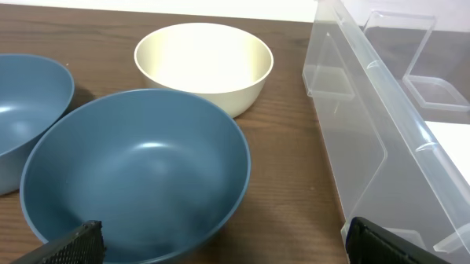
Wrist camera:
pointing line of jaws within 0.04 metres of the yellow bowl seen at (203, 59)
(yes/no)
yes
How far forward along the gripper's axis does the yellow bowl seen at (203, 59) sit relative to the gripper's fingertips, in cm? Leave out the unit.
33.6
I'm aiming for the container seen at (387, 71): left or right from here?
right
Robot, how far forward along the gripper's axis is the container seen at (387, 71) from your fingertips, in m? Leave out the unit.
0.108
